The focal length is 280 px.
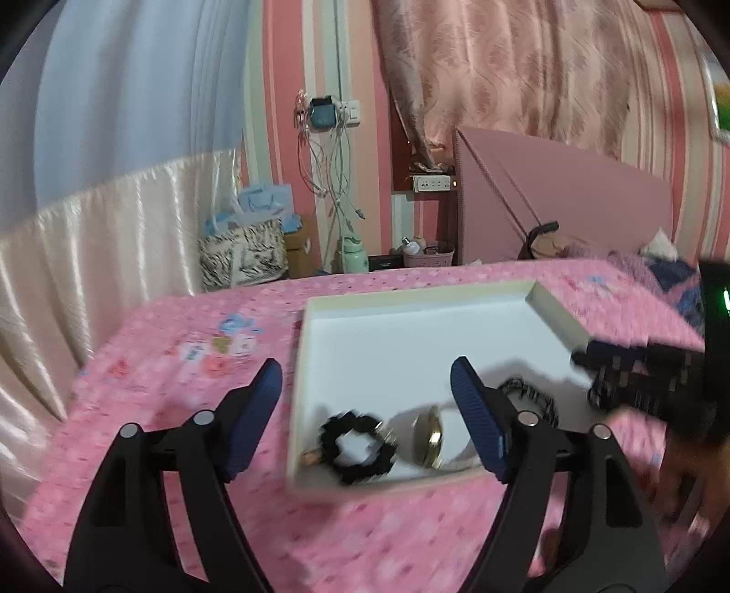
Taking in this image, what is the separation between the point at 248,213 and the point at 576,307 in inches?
37.00

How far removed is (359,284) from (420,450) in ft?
0.924

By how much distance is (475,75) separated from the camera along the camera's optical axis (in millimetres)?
775

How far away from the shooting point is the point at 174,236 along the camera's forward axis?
17.37 inches

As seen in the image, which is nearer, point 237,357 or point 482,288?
point 237,357

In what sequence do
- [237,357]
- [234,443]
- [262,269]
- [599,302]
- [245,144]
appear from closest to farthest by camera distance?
1. [234,443]
2. [237,357]
3. [599,302]
4. [262,269]
5. [245,144]

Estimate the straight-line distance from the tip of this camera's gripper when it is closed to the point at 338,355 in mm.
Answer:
179

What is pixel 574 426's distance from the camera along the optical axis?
18.7 centimetres

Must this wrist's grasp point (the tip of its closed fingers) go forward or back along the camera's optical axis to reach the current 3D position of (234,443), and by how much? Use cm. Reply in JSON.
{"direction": "back", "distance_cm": 6.2}

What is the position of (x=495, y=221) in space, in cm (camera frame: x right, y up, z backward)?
(49.5, 26.3, -95.9)

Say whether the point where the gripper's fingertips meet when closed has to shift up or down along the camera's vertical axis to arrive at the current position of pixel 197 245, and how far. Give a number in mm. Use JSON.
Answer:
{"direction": "up", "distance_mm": 127}

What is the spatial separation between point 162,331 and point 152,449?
0.357m

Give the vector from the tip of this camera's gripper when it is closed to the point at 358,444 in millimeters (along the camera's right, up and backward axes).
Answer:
(-4, -90, -76)

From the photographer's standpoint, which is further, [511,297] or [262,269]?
[262,269]

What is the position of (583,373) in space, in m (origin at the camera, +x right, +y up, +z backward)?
(0.252, -0.095, -0.240)

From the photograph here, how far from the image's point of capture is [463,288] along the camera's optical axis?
0.358m

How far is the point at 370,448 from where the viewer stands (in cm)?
19.9

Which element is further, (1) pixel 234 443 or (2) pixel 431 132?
(2) pixel 431 132

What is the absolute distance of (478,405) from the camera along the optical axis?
0.086m

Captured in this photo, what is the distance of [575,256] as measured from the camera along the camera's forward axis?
2.672 feet

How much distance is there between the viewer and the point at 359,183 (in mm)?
985

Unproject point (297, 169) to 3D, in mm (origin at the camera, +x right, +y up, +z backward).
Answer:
(-242, 441, -936)

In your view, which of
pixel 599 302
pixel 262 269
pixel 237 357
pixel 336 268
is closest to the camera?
pixel 237 357

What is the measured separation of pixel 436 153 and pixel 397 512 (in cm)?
109.4

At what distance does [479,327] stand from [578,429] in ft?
0.588

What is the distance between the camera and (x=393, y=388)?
0.860 ft

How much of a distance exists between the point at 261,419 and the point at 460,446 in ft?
0.594
